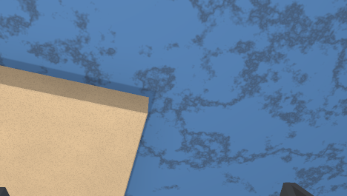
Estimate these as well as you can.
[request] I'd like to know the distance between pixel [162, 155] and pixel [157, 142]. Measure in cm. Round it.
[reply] 2 centimeters
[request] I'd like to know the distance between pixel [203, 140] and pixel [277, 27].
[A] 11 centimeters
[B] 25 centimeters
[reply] [A] 11 centimeters
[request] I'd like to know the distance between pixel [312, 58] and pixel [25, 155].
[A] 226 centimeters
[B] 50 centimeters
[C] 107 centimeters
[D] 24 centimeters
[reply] [D] 24 centimeters
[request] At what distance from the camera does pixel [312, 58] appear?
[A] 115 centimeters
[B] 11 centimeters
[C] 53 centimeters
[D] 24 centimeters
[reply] [D] 24 centimeters
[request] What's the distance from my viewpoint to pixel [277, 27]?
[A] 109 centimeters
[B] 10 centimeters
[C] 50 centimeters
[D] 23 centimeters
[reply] [D] 23 centimeters
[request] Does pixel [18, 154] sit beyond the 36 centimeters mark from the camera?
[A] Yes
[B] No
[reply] [B] No
